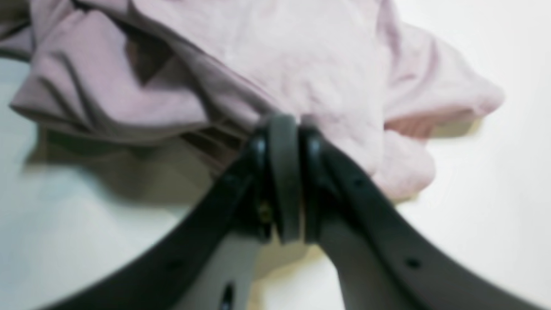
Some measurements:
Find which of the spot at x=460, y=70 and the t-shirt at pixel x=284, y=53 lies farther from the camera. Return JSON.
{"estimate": "spot at x=460, y=70"}
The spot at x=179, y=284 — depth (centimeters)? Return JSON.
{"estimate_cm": 5.2}
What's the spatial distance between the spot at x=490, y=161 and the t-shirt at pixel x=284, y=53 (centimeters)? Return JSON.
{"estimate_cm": 16.8}
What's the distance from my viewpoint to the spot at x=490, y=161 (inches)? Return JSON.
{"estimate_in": 8.0}
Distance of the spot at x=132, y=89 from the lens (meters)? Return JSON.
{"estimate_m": 0.147}
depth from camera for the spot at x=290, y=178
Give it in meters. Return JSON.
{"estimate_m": 0.095}
